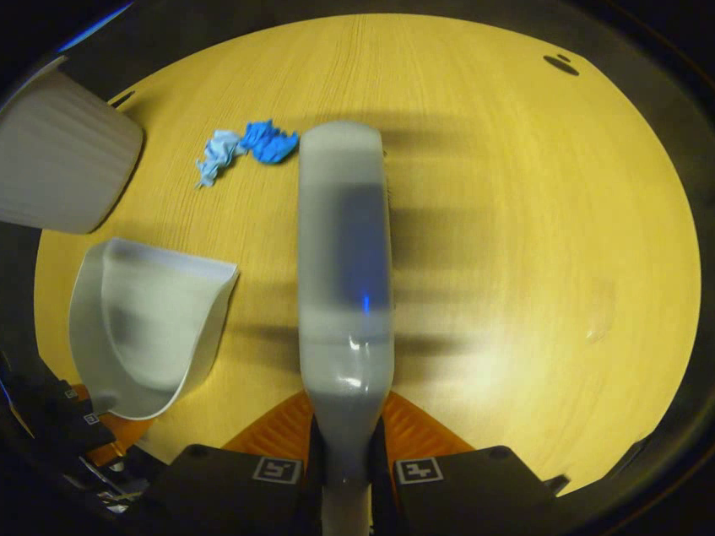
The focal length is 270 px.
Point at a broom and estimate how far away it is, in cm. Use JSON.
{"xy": [343, 270], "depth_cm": 9.8}
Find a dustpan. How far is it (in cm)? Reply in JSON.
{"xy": [162, 310], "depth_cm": 19.9}
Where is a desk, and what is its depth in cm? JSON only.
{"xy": [519, 220], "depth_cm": 16.7}
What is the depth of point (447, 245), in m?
0.176
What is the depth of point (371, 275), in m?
0.098
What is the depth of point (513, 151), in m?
0.169
